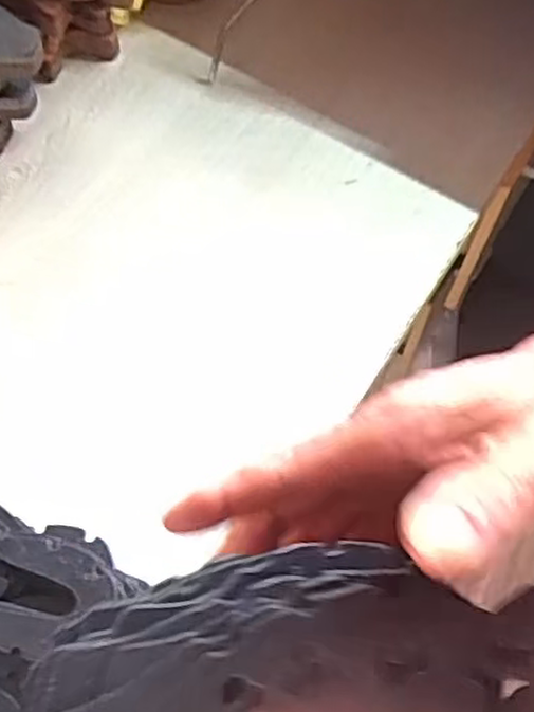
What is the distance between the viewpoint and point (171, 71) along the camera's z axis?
0.812 meters

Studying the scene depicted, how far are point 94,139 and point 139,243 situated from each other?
0.390ft

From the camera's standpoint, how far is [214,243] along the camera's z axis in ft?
2.341

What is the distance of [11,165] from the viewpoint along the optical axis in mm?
732

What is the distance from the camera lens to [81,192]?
0.713 meters

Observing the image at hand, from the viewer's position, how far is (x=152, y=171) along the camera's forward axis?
0.728m

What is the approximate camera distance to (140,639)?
19.1cm

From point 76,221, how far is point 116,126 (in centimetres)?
11.9

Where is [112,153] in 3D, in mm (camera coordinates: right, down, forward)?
(-139, -174, 741)

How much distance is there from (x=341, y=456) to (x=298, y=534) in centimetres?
4.1

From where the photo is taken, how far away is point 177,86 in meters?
0.798

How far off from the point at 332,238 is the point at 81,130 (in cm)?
25.1

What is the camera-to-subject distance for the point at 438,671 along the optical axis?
0.714 feet

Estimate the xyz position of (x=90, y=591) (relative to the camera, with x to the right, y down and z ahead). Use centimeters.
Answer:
(-9.8, 13.2, 42.0)

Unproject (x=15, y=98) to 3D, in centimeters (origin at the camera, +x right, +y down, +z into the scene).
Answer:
(-21.5, -21.2, 71.5)

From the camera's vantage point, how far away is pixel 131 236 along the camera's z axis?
27.70 inches
